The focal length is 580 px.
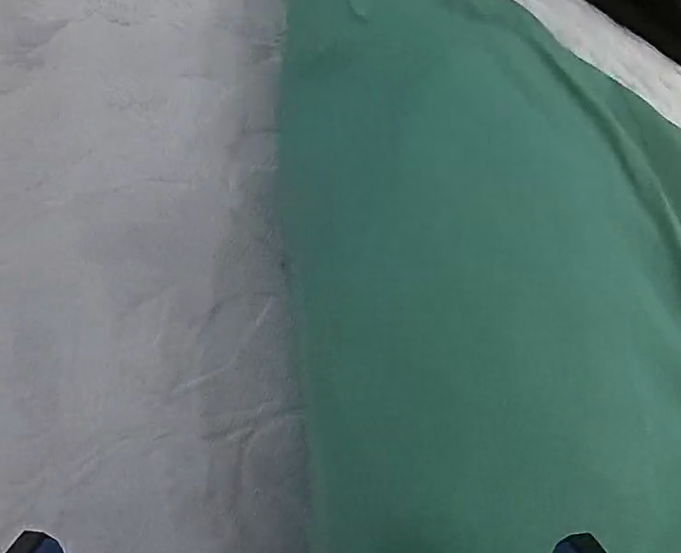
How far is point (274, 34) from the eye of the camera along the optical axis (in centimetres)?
22.4

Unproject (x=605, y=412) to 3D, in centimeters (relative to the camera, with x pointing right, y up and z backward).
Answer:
(8.2, -3.9, -16.2)

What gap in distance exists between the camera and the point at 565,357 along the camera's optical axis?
0.530 feet

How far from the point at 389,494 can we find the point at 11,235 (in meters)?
0.134

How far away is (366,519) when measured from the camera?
13.5 cm

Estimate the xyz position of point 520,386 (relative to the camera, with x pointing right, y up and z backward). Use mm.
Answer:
(50, -29, -153)

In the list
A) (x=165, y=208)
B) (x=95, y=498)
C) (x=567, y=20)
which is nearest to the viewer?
(x=95, y=498)

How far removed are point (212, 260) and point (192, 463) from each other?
0.062 metres

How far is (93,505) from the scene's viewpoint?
137mm

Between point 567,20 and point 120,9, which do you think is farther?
point 567,20

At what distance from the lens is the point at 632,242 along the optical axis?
0.201 metres

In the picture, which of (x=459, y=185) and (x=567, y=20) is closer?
(x=459, y=185)

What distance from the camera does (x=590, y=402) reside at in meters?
0.161

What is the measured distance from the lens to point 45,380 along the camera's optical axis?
0.475 ft

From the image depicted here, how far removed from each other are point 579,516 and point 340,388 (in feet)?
0.256

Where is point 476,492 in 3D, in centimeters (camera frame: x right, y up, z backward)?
(3.5, -5.4, -13.8)

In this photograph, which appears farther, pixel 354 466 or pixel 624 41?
pixel 624 41

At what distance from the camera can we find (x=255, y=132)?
20.2cm

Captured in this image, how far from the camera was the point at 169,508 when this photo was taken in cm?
14.5

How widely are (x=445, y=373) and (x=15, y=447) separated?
11.7cm

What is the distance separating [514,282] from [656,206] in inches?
4.02

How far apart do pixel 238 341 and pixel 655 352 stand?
148 mm

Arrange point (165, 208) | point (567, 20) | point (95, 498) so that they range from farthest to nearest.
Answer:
point (567, 20) > point (165, 208) > point (95, 498)
